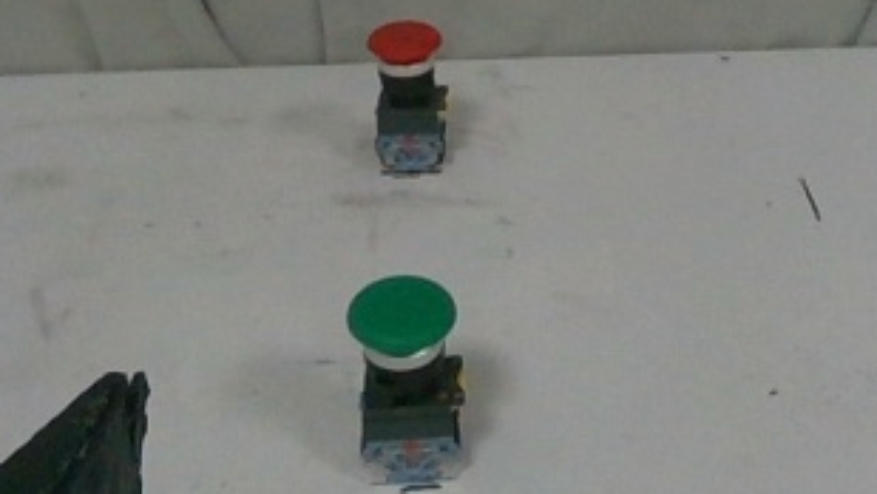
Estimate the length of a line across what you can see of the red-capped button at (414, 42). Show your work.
Real span ≈ 3.8 cm
Edges: (367, 42), (441, 42)
Span in pixels = 441 − 367 = 74 px
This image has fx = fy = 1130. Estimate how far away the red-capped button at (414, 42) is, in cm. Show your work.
Distance = focal length × real span / span in pixels = 1130 × 3.8 / 74 = 58.0 cm
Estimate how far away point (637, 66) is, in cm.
70.1
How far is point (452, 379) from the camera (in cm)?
40.9
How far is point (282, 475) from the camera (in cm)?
43.1
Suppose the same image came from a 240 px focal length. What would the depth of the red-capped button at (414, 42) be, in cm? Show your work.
Distance = focal length × real span / span in pixels = 240 × 3.8 / 74 = 12.3 cm
